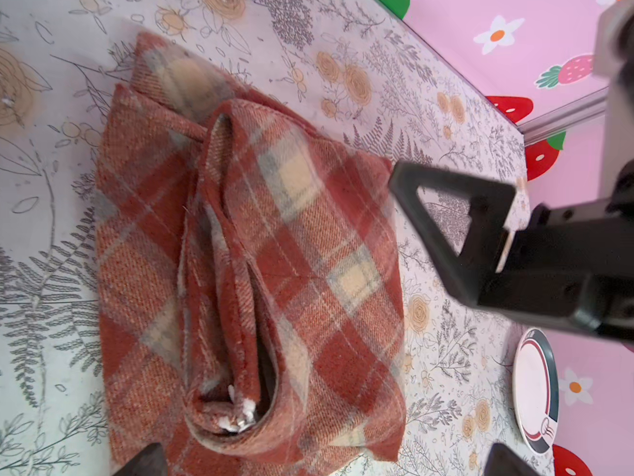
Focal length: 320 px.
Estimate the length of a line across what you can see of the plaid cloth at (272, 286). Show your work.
True size ≈ 21.4 cm
Edges: (99, 293), (399, 282)
Size in the image = √((399 - 99)² + (293 - 282)²) = 300 px
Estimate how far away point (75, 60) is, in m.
0.186
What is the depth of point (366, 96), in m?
0.347
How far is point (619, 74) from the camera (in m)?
0.066
